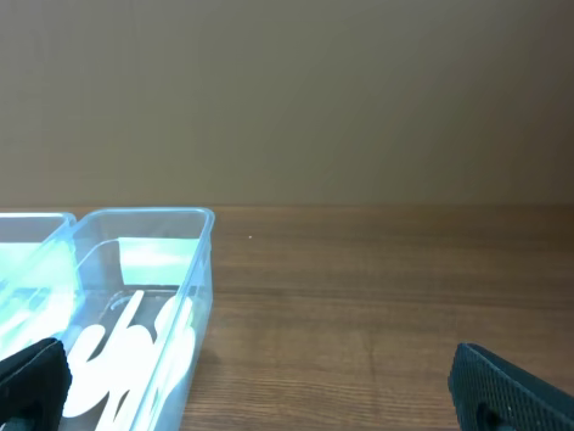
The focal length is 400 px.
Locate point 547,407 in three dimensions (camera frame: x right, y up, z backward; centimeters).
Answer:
(4.3, -3.2, -6.8)

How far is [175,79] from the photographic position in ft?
1.81

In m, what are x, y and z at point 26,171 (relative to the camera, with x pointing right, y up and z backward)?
(-0.431, 0.073, -0.618)

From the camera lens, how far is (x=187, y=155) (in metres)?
0.60

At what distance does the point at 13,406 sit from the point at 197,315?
0.29m

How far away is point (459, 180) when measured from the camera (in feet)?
2.03

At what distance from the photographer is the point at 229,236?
21.03 inches

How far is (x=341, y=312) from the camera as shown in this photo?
39.5cm

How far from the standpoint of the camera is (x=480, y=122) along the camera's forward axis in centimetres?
57.8

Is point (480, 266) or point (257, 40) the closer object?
point (480, 266)

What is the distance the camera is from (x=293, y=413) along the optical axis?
0.29 meters

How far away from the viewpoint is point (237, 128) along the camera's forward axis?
1.916ft

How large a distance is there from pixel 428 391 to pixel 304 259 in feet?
0.69

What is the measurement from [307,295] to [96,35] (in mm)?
450

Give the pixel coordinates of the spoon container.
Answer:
[192, 284]

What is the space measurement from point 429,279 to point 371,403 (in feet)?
0.62

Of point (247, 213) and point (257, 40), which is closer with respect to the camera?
point (257, 40)

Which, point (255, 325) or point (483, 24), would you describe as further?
point (483, 24)
